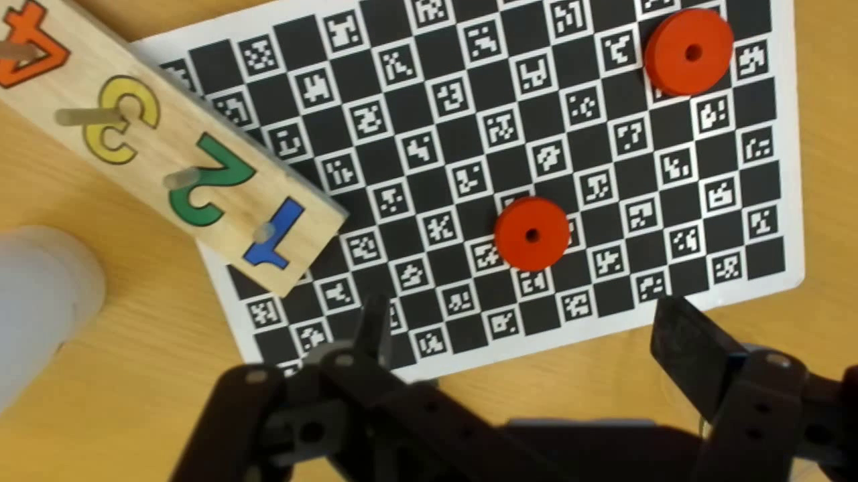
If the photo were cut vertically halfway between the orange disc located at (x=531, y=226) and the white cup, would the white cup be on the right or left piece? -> left
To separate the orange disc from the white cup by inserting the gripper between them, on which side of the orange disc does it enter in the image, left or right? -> left
